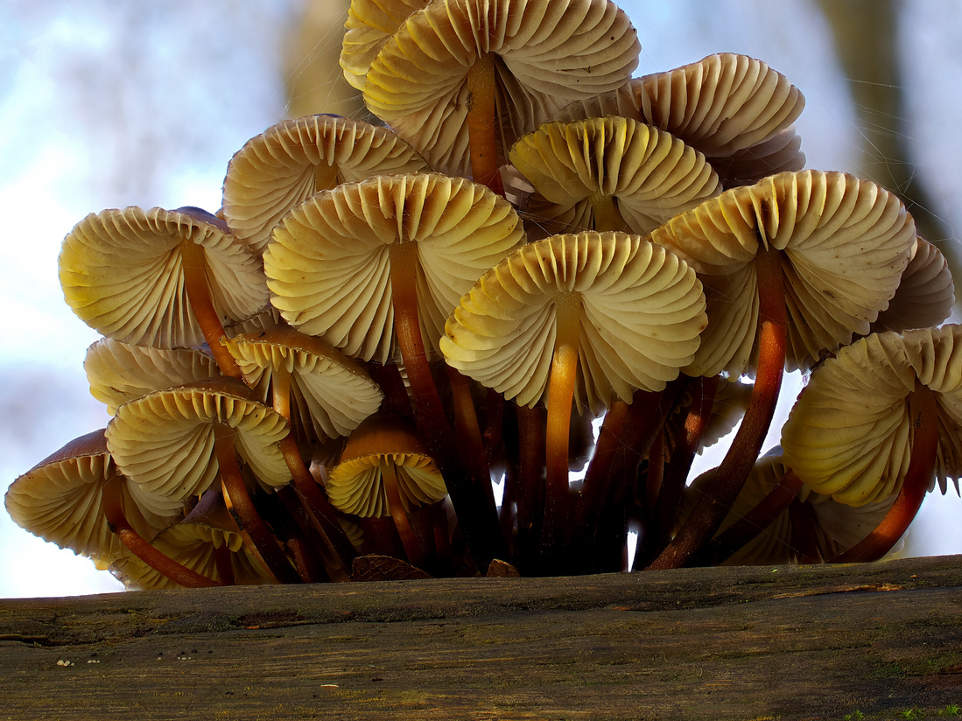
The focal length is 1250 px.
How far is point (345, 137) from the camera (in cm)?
18.4
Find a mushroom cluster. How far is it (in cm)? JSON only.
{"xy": [523, 318], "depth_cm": 17.7}
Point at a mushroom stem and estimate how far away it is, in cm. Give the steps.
Location: (749, 421)
Edges: (684, 563), (779, 249)
Apparent size = √((779 − 684)² + (563 − 249)²) = 328 px
Actual size ≈ 4.9 cm
Distance from the camera = focal length × actual size ÷ apparent size = 1250 × 4.9 ÷ 328 = 18.7 cm
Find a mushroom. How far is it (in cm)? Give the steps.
Location: (782, 294)
Edges: (662, 567), (834, 174)
Apparent size = √((834 − 662)² + (567 − 174)²) = 429 px
Actual size ≈ 6.3 cm
Distance from the camera = focal length × actual size ÷ apparent size = 1250 × 6.3 ÷ 429 = 18.4 cm
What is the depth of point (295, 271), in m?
0.18
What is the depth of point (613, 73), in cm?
18.6
